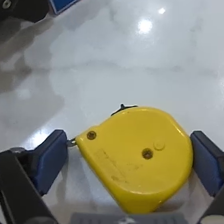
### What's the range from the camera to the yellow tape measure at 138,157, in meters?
about 0.126 meters

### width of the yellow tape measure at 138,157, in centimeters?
about 4.3 centimeters

